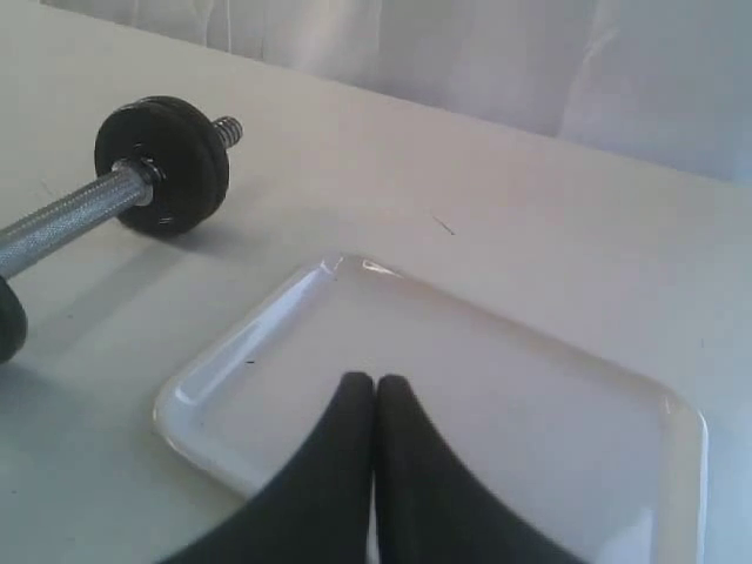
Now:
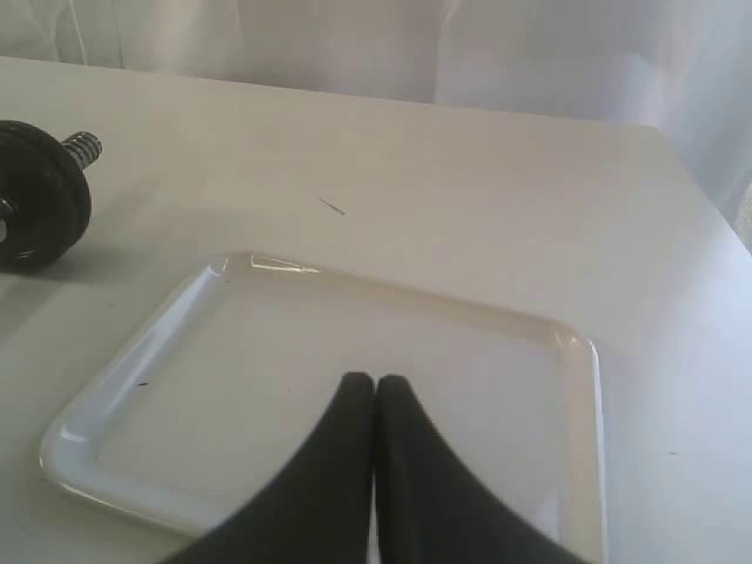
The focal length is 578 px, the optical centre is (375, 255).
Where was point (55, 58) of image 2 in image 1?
[203, 43]
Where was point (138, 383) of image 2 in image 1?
[245, 360]
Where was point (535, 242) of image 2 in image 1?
[650, 298]
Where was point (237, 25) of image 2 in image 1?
[378, 36]
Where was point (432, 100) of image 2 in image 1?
[557, 135]
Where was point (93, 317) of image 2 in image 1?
[213, 290]
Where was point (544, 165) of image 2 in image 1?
[669, 219]
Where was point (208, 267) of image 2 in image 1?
[322, 263]
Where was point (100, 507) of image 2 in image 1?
[200, 469]
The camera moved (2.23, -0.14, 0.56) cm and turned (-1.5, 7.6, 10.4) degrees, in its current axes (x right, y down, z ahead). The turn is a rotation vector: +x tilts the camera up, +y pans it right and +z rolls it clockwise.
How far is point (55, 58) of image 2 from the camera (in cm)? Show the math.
Match in image 1: (203, 43)
Lens distortion: small
Corrected for the turn = (203, 43) rotated by (1.5, -7.6, -10.4) degrees = (74, 58)
Parallax in x = 74 − 55 = 19 px
Pixels from centre = 74 − 375 = -301 px
Depth = (focal length × move right − pixels from centre × move ahead) / parallax = (578 × 2.23 − (-301) × 0.56) / 19 = (1288.94 − (-168.56)) / 19 = 1457.5 / 19 = 76.7 cm
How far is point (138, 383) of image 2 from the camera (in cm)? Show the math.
Match in image 1: (245, 360)
Lens distortion: small
Corrected for the turn = (245, 360) rotated by (1.5, -7.6, -10.4) degrees = (184, 378)
Parallax in x = 184 − 138 = 46 px
Pixels from centre = 184 − 375 = -191 px
Depth = (focal length × move right − pixels from centre × move ahead) / parallax = (578 × 2.23 − (-191) × 0.56) / 46 = (1288.94 − (-106.96)) / 46 = 1395.9 / 46 = 30.3 cm
